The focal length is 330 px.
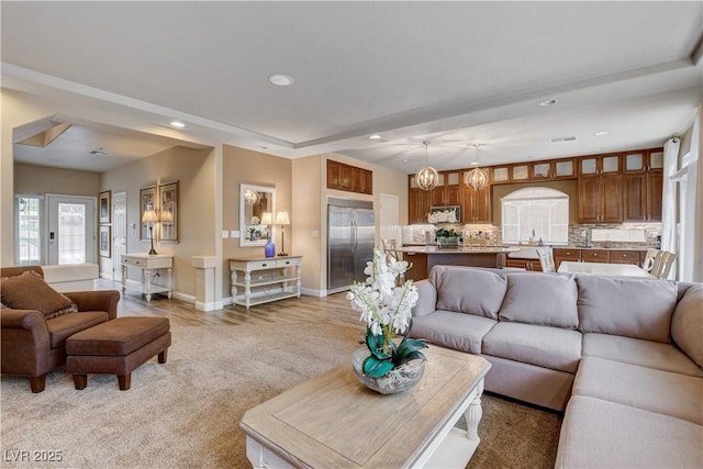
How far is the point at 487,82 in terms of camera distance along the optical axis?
10.2ft

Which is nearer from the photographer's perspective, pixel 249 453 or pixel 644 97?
pixel 249 453

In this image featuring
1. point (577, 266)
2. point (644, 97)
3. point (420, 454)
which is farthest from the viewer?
point (577, 266)

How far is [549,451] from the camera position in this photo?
6.02ft

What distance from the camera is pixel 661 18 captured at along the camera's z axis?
217 cm

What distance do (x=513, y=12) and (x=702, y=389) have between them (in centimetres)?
237

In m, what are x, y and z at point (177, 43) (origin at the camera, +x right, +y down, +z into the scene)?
(-1.31, -1.43, 2.45)

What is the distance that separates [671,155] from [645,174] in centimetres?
100

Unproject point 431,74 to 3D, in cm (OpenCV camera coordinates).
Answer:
(72, -145, 295)

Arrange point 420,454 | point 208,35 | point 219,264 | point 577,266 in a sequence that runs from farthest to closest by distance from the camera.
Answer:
point 219,264 → point 577,266 → point 208,35 → point 420,454

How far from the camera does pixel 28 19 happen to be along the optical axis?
216 cm

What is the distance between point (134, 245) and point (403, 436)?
24.4 feet

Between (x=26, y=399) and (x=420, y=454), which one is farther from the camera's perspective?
(x=26, y=399)

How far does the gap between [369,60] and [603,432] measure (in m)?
2.78

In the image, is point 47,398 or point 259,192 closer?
point 47,398

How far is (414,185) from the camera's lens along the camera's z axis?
335 inches

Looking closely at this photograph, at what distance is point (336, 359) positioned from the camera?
313 cm

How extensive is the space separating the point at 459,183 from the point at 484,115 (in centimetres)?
430

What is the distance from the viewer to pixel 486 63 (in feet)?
9.04

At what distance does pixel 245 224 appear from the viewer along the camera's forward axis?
5516 millimetres

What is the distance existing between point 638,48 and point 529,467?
3.06 meters

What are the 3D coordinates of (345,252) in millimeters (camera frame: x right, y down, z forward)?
(-119, 347, 6453)

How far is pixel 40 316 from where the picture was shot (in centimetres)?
248
